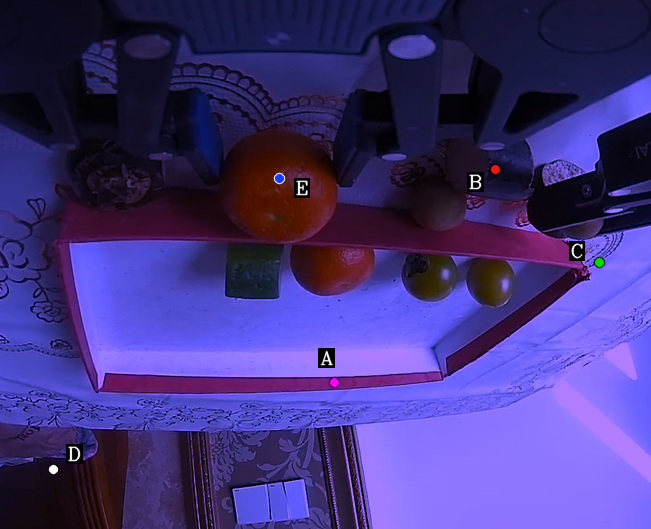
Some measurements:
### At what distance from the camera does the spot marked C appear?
about 35.6 centimetres

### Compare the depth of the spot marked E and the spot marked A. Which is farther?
the spot marked A

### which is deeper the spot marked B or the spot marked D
the spot marked D

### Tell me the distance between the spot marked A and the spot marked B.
about 25.1 centimetres

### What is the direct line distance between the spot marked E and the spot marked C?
about 34.7 centimetres

